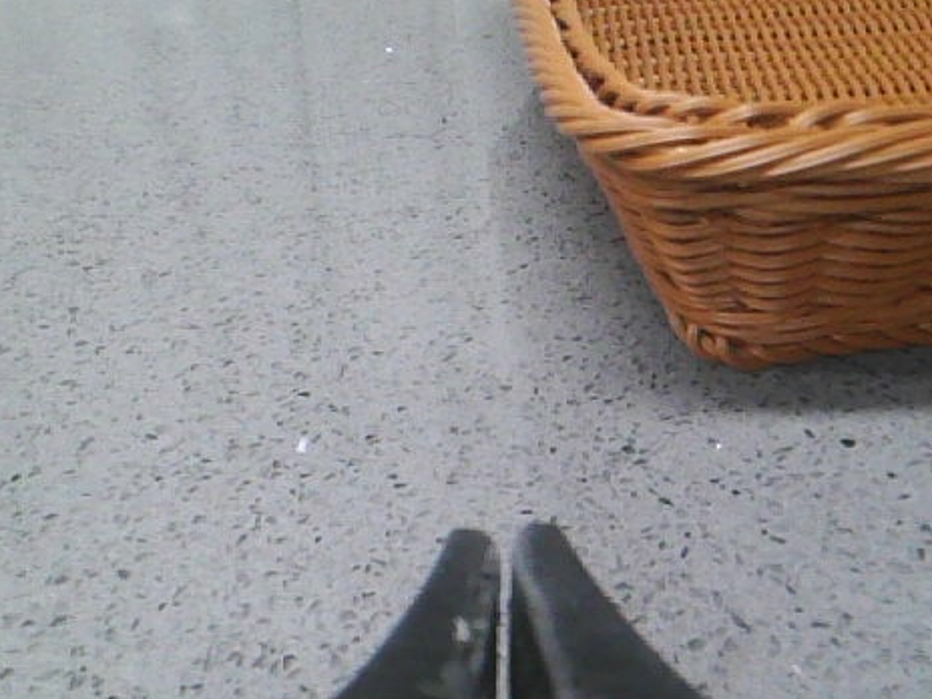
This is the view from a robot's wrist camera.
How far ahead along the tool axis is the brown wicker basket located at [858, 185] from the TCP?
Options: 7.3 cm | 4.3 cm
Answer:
7.3 cm
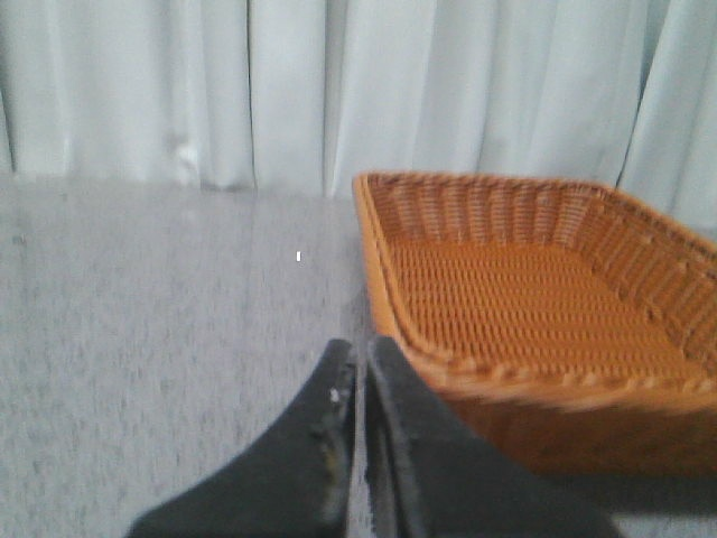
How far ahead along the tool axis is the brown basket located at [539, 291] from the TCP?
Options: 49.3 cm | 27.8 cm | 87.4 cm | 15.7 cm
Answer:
27.8 cm
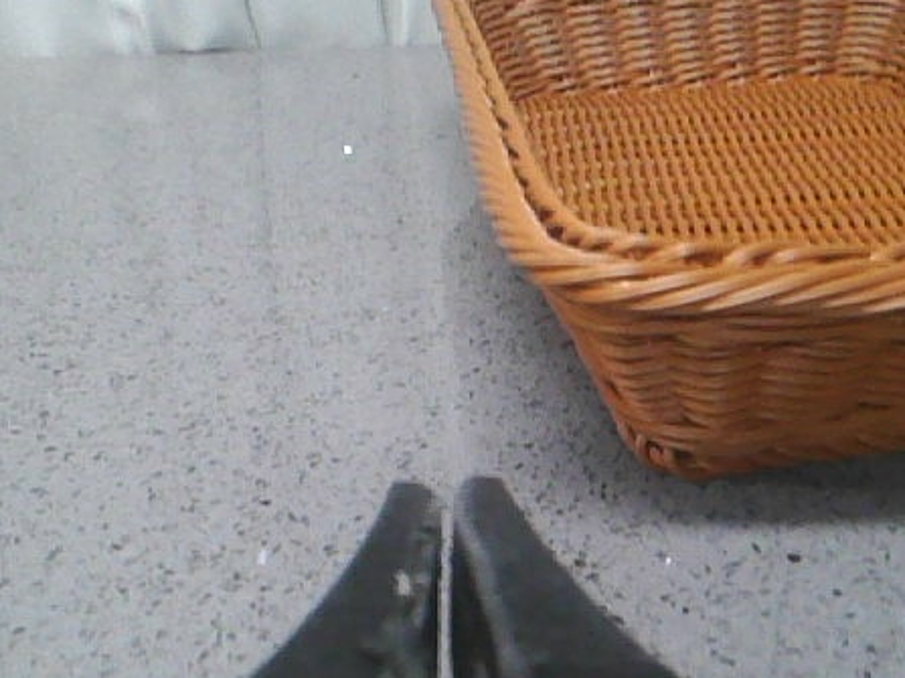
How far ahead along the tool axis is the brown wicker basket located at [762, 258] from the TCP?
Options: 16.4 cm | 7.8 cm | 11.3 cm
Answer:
7.8 cm
